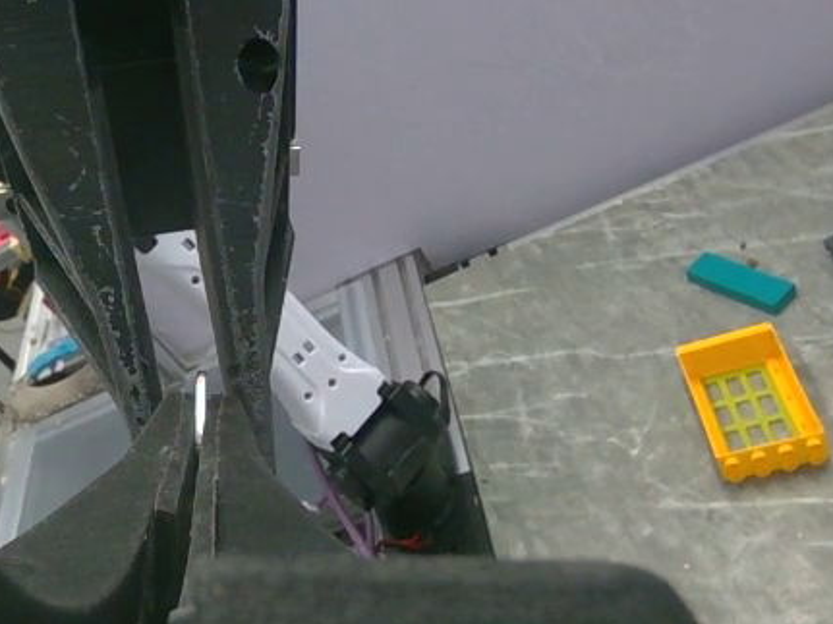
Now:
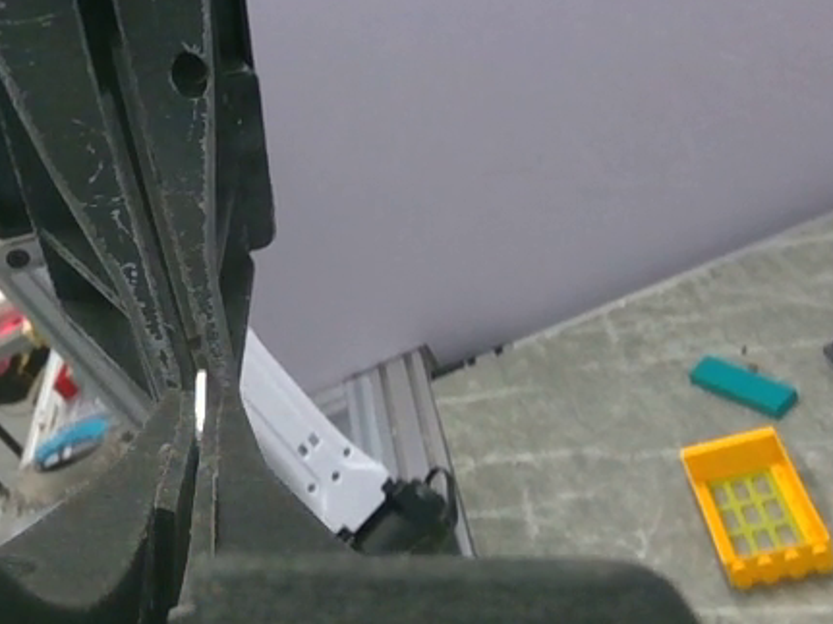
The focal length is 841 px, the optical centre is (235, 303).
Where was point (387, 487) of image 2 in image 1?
[383, 391]
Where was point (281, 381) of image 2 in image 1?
hidden
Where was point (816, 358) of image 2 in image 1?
[817, 251]
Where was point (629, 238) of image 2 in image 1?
[628, 133]
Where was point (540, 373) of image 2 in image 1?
[535, 274]
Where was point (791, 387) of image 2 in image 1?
[790, 281]
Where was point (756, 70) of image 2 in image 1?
out of view
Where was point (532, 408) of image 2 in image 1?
[526, 310]
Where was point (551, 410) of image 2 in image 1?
[546, 311]
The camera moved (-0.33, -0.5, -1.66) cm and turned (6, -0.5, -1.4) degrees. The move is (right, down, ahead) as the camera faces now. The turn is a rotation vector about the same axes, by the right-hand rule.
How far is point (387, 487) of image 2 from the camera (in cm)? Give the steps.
Same point in image 1: (383, 391)
Lens distortion: small
With the camera's turn undone = (383, 391) rotated by (-6, 0.5, 1.4) degrees = (390, 485)
Shift in x = 390 − 387 = 3 px, too small to triangulate
Depth by eye ≈ 57.9 cm
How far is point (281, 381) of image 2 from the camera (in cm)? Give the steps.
Same point in image 1: hidden, so can't triangulate
Depth by eye ≈ 55.9 cm
